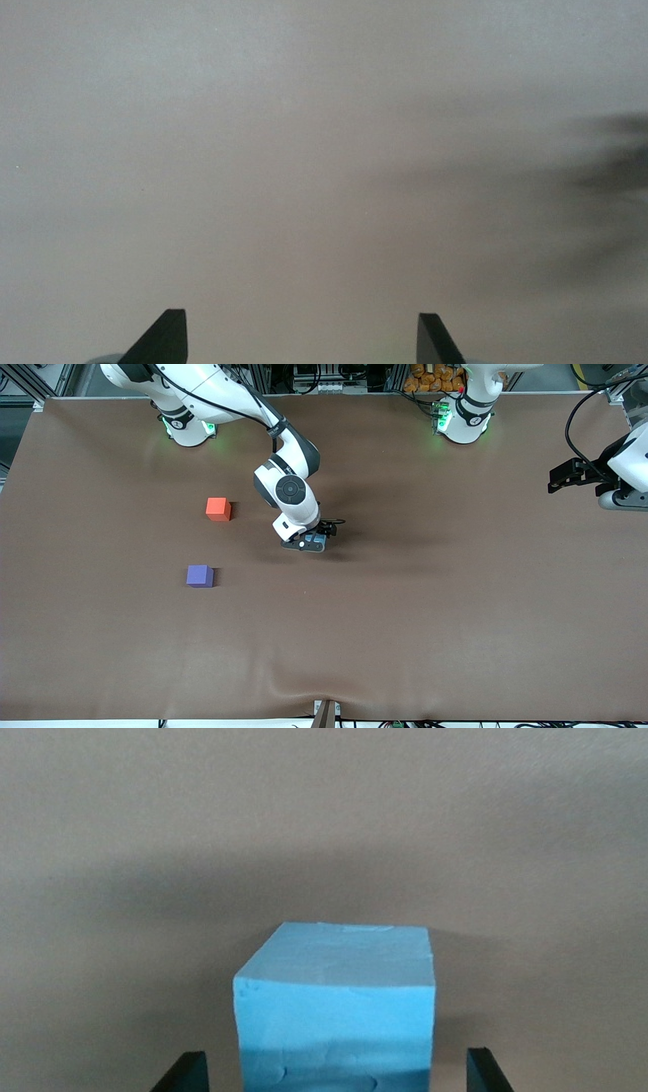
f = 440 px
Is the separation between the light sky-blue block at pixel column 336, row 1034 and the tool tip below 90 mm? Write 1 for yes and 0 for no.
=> 1
